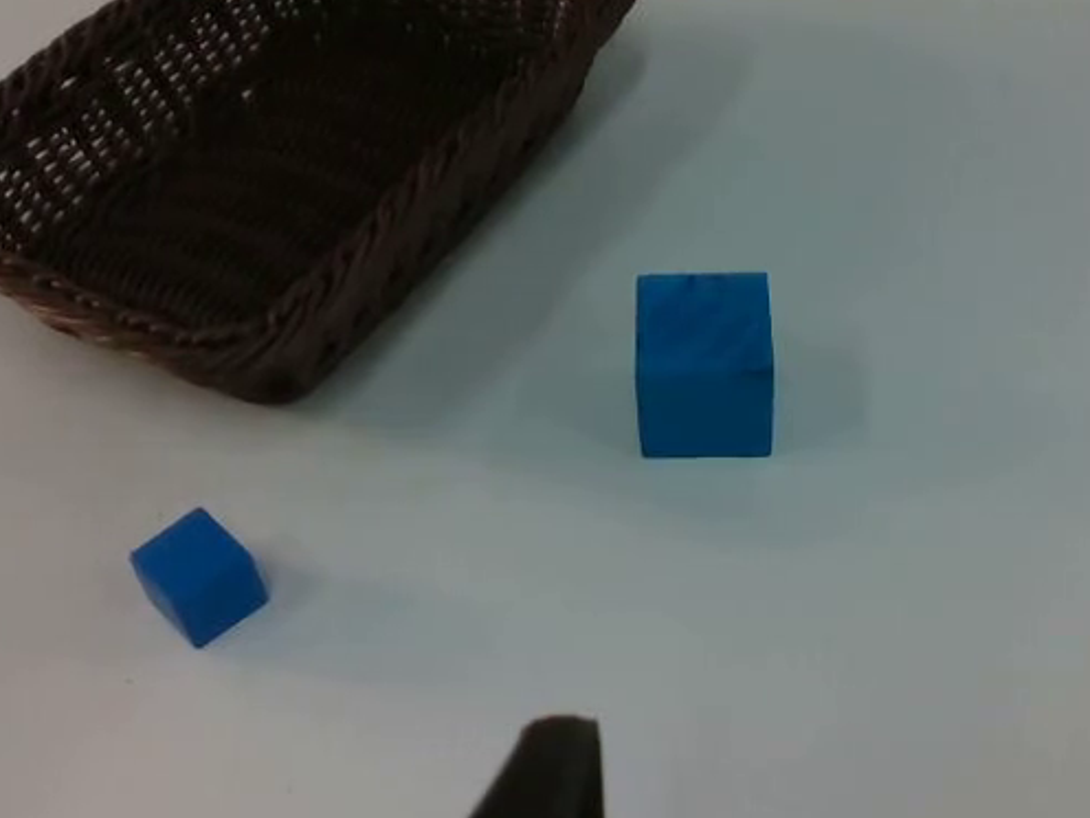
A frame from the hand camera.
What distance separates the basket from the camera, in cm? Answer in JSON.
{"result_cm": 62.6}
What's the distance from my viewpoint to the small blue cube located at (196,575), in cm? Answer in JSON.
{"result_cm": 44.5}
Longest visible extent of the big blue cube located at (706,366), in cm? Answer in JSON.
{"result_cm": 6.8}
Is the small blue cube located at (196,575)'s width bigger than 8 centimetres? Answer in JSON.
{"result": false}
